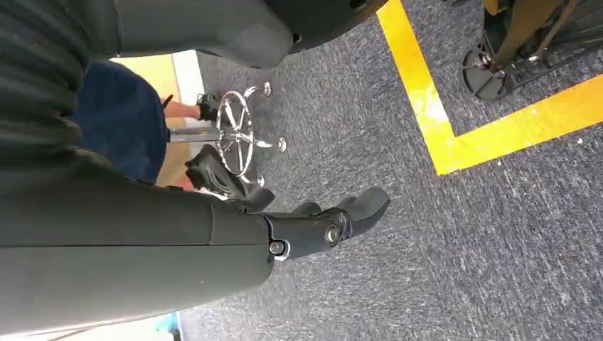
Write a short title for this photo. Black robotic limb above a grey carpet
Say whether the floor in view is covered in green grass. No, the floor is covered in dark grey carpet.
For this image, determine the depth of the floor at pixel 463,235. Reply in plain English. Close to 565mm.
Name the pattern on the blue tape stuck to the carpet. The tape is yellow, with no clear pattern.
